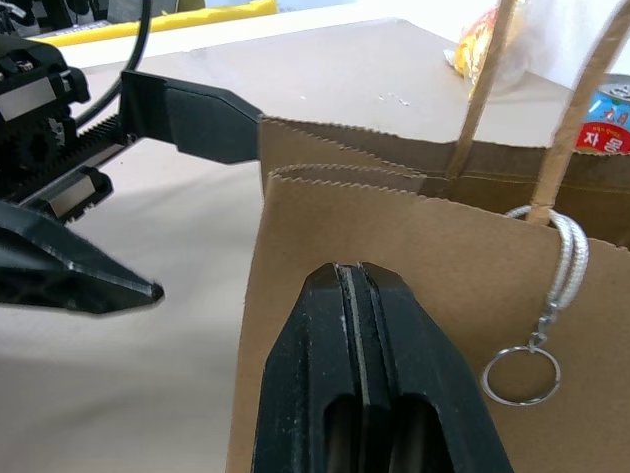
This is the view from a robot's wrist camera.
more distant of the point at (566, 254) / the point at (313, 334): The point at (566, 254)
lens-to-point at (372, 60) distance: 543 mm
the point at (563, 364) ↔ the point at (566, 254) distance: 30 mm
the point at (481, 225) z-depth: 92 mm
